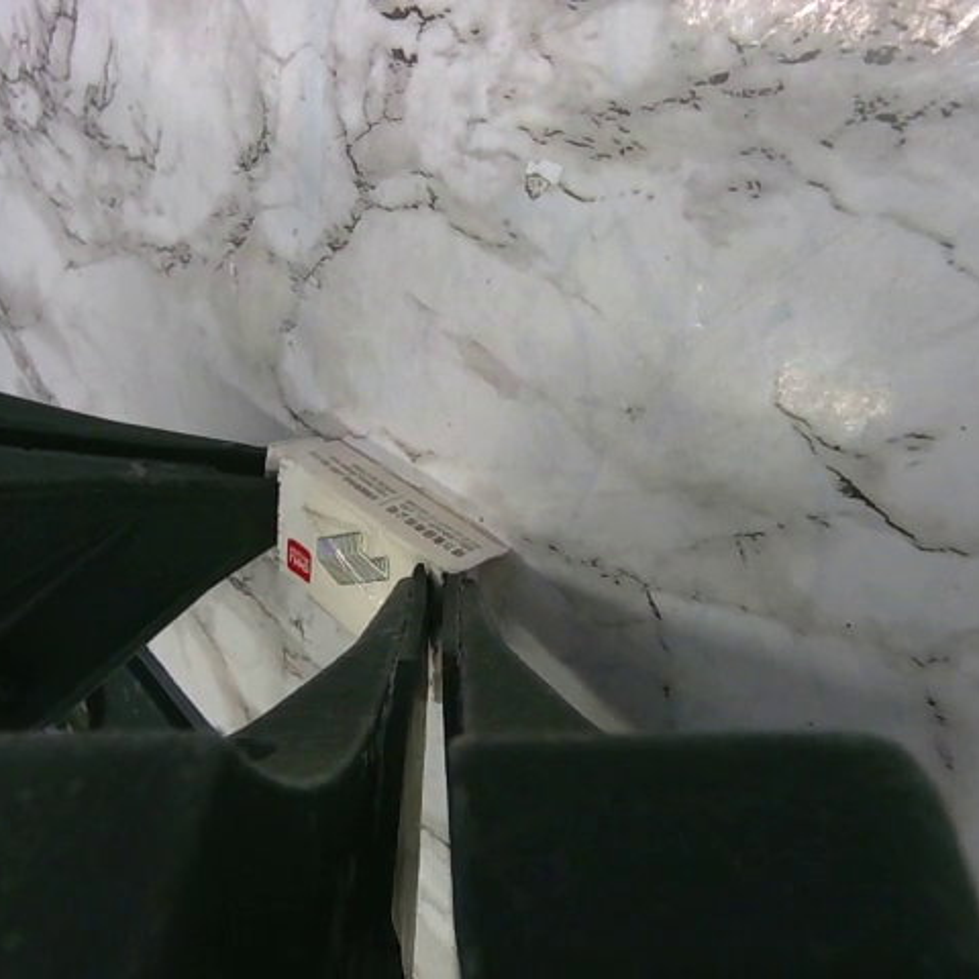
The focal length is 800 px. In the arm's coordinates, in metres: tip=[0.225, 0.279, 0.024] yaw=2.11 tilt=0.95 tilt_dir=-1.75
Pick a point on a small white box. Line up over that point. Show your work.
Small white box: pixel (355, 529)
Where the gripper would land: (487, 580)
Gap right in the image ≈ -0.021 m
Gap up in the image ≈ 0.010 m
Image right, in the arm's axes = (cos(yaw), sin(yaw)) = (cos(2.11), sin(2.11)) = (-0.513, 0.858)
Image up, in the arm's axes = (-sin(yaw), cos(yaw)) = (-0.858, -0.513)
Move = gap right × image right + gap up × image up = -0.021 × (-0.513, 0.858) + 0.010 × (-0.858, -0.513) = (0.002, -0.023) m
Goal = tip + move = (0.225, 0.279) + (0.002, -0.023) = (0.227, 0.256) m
Length of the move = √(0.002² + (-0.023)²) = 0.023 m
Lined up before moving (within 0.02 m)? 0.023 ≥ 0.02, so no
